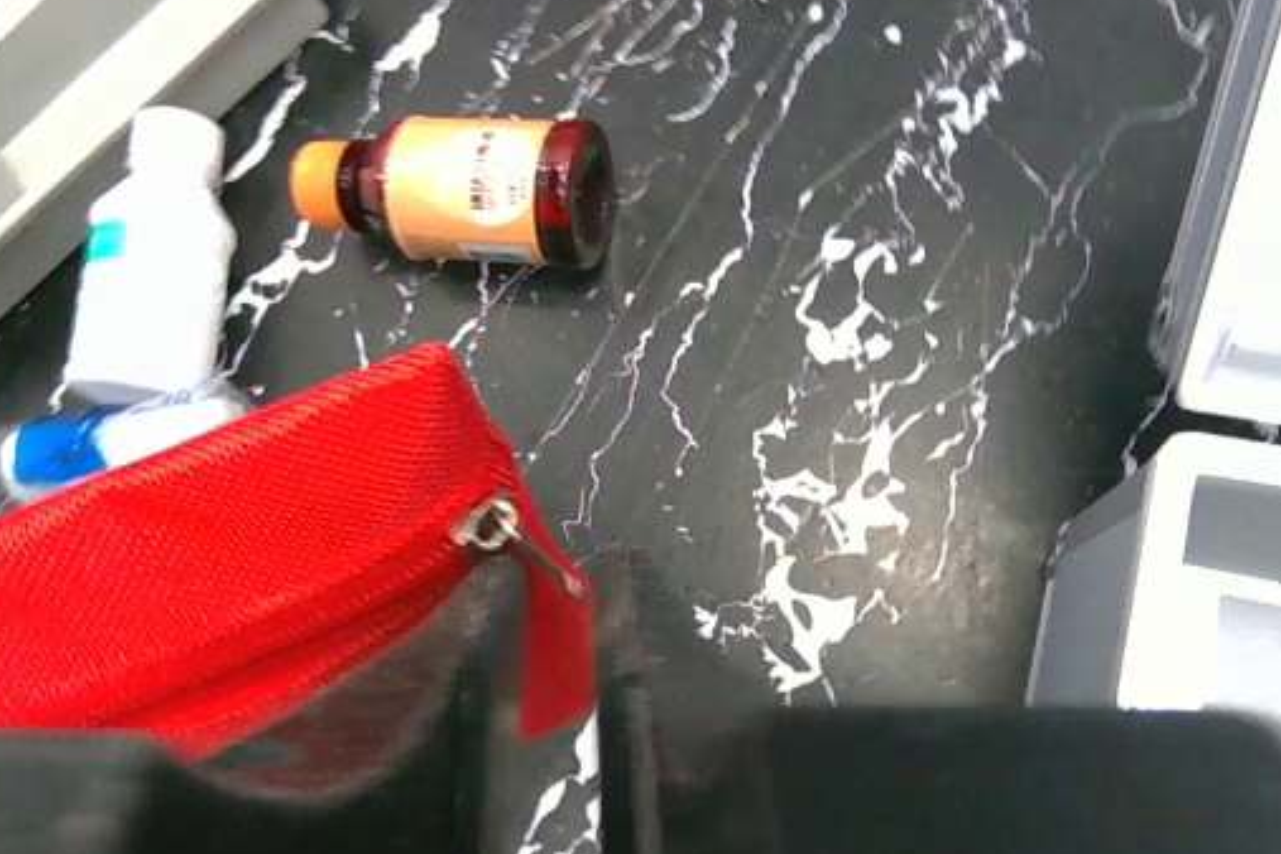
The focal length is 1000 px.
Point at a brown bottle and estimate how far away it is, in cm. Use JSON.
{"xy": [451, 190], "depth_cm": 29.5}
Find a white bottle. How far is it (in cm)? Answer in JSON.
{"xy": [147, 319], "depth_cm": 32.1}
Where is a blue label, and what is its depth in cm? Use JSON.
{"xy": [109, 231], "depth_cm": 32.3}
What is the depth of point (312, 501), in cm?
12.7
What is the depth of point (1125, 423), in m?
0.273
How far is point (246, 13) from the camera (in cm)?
34.1
